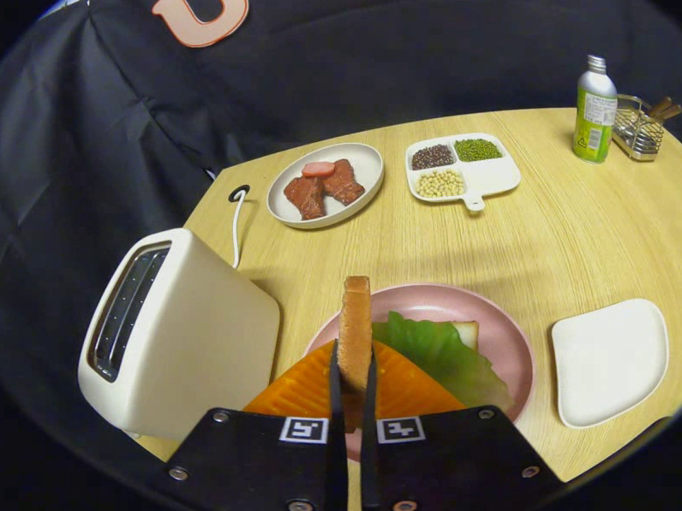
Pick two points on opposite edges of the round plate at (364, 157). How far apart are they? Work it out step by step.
True size ≈ 20.4 cm
Edge pixels: (267, 206), (383, 167)
Size in pixels = √((383 − 267)² + (206 − 167)²) = 122 px
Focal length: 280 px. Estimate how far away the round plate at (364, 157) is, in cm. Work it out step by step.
Distance = focal length × true size / size in pixels = 280 × 20.4 / 122 = 46.8 cm
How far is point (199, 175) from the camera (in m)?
0.842
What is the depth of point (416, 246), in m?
0.332
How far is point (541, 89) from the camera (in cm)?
47.8
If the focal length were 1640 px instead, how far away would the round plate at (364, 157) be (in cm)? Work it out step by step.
Distance = focal length × true size / size in pixels = 1640 × 20.4 / 122 = 274.2 cm
